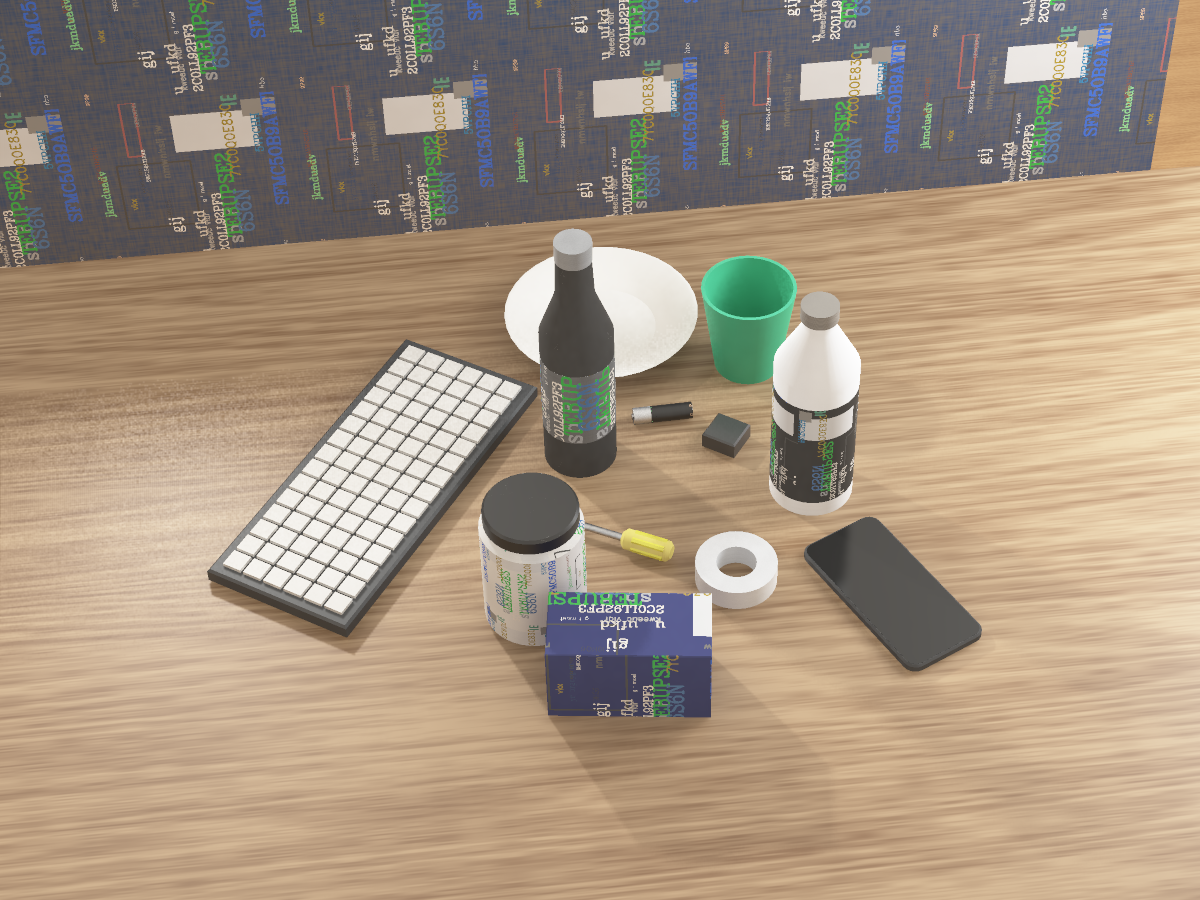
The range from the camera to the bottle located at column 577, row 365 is 201 cm.
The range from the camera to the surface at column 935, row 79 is 246 cm.
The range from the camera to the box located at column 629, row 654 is 188 cm.
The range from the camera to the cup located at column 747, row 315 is 220 cm.
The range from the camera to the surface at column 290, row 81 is 239 cm.
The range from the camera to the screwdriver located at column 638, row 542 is 203 cm.
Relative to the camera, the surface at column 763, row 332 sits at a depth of 212 cm.
